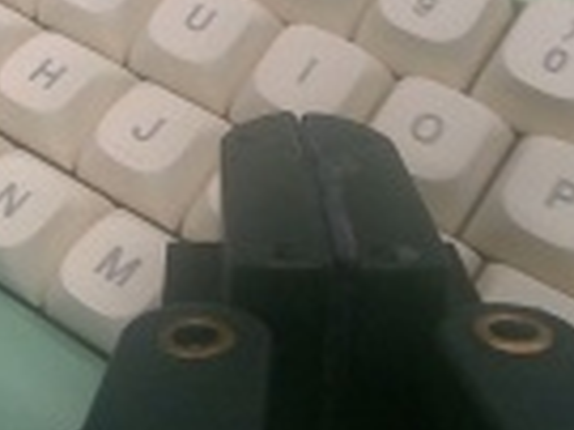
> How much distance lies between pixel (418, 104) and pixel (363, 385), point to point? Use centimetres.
5.7 centimetres.
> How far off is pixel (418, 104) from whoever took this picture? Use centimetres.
12.6 centimetres.
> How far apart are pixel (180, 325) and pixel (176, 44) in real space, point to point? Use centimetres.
7.0 centimetres.
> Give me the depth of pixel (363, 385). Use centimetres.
7.8 centimetres.
